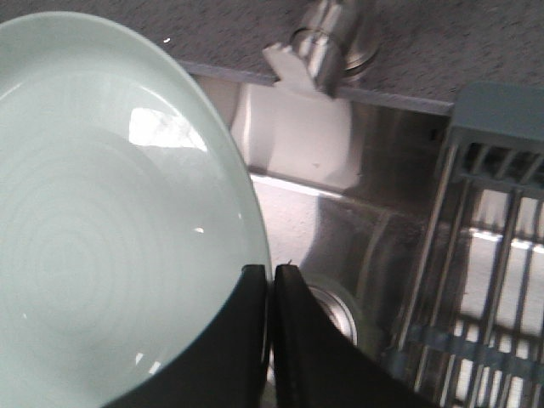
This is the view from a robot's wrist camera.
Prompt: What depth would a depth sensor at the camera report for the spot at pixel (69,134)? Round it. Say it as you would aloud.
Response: nineteen centimetres

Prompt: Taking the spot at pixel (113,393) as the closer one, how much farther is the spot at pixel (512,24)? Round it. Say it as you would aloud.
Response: thirteen centimetres

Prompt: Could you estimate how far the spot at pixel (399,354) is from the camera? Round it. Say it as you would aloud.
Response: twenty-five centimetres

